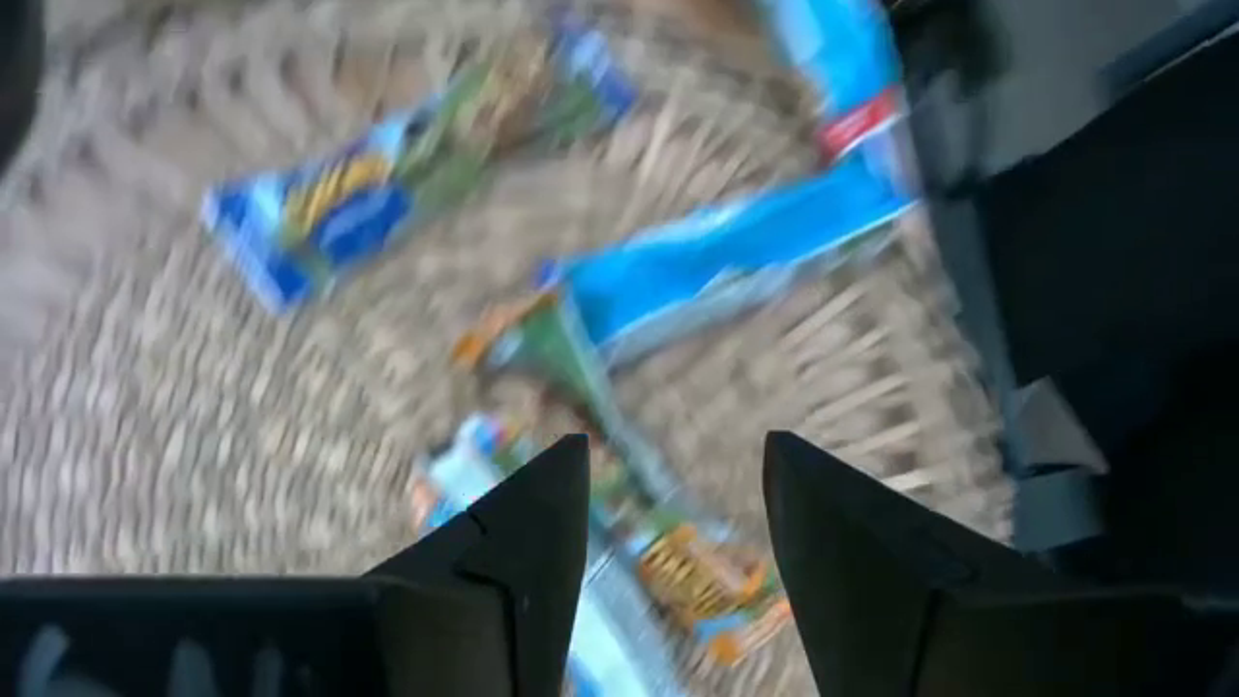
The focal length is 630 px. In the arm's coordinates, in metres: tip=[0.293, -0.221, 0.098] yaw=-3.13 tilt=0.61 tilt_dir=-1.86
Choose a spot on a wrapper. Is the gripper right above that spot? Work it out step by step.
Wrapper: at (306, 219)
Spot straight below the gripper: (590, 484)
Error right in the picture: about -0.097 m
Error up in the picture: about 0.085 m
Picture right, in the arm's axes = (cos(yaw), sin(yaw)) = (cos(-3.13), sin(-3.13)) = (-1.000, -0.012)
Picture up, in the arm's axes = (-sin(yaw), cos(yaw)) = (0.012, -1.000)
Move = error right * picture right + error up * picture up = -0.097 * (-1.000, -0.012) + 0.085 * (0.012, -1.000) = (0.098, -0.084) m
Goal = tip + move = (0.293, -0.221) + (0.098, -0.084) = (0.391, -0.305) m
Distance to move = sqrt(0.098^2 + (-0.084)^2) = 0.129 m
Lined up (within 0.02 m)? 0.129 >= 0.02, so no
